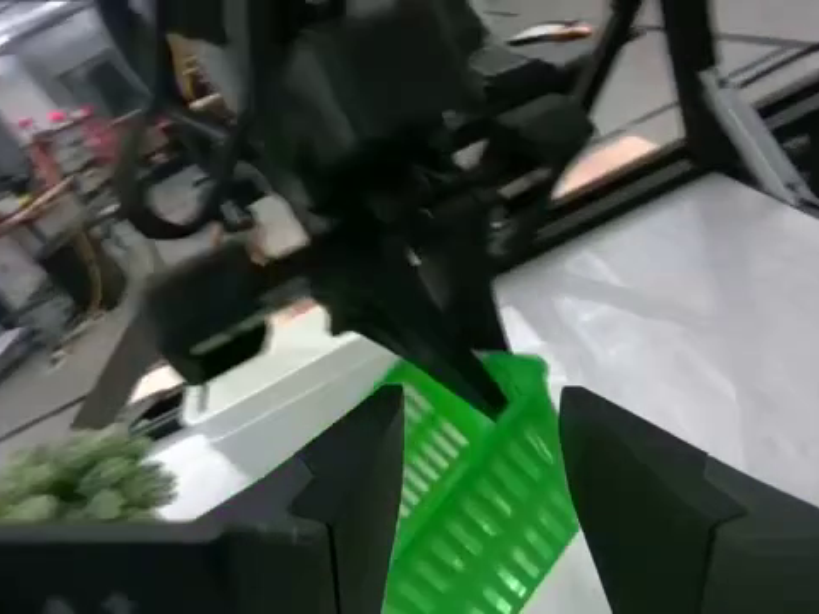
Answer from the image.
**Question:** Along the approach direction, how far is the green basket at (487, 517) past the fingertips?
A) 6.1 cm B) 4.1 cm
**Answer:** B)

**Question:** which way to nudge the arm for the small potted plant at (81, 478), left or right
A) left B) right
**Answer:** A)

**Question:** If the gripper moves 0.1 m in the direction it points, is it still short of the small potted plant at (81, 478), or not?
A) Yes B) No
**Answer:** A)

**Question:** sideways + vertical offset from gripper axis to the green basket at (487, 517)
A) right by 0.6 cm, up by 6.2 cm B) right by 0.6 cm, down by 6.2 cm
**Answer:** B)

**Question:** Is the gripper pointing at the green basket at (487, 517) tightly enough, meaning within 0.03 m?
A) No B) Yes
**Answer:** A)

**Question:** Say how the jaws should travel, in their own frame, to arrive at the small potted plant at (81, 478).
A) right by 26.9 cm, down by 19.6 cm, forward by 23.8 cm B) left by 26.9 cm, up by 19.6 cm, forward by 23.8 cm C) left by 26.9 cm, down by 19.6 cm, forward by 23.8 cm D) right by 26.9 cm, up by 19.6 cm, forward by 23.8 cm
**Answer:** C)

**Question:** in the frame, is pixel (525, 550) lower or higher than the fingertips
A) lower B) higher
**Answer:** A)

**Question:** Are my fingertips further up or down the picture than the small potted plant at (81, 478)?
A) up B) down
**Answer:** A)

